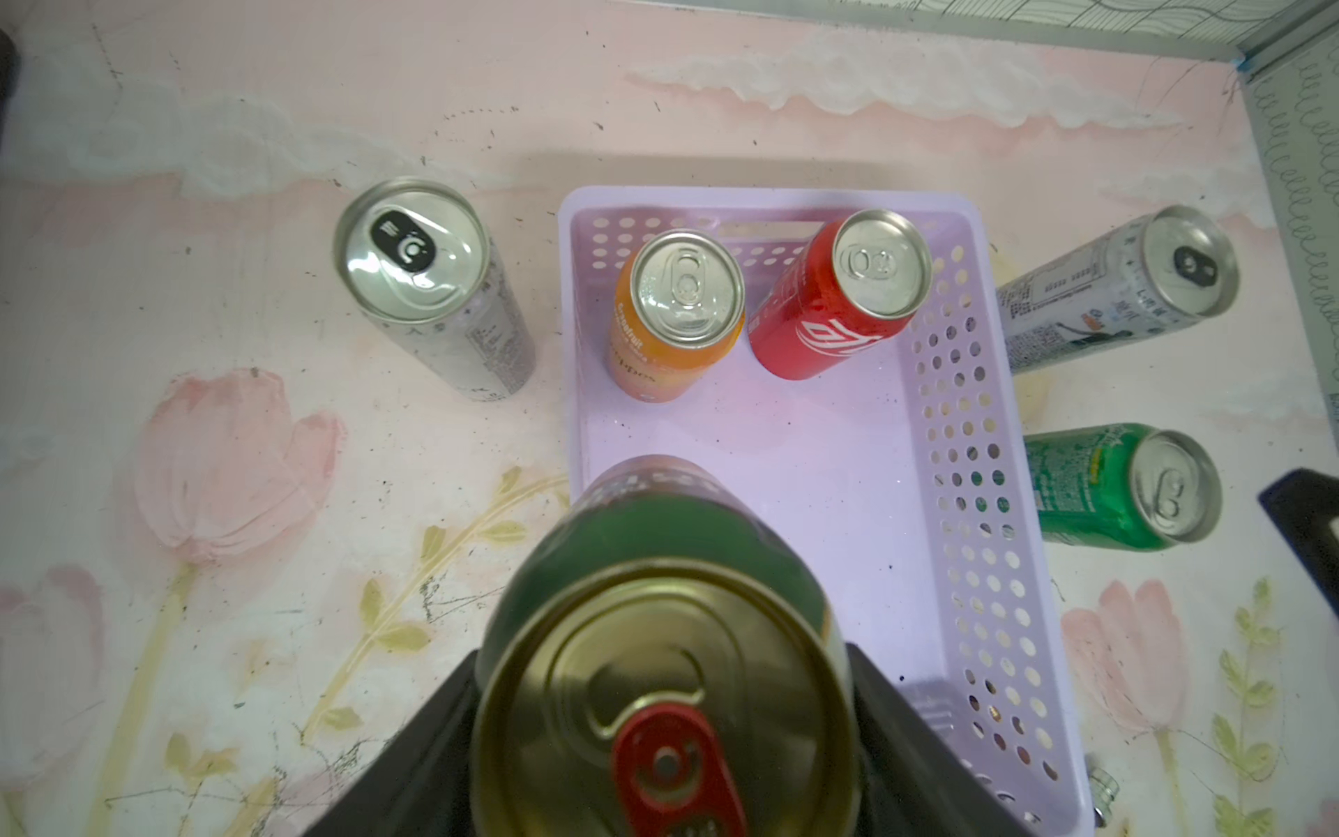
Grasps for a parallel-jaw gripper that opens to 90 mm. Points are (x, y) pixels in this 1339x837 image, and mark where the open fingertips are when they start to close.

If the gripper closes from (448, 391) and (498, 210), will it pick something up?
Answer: Yes

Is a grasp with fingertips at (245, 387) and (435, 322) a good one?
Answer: No

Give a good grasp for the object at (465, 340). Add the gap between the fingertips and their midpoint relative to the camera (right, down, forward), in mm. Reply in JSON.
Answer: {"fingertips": [[358, 339], [513, 236]], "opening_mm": 75, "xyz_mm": [-94, -48, 200]}

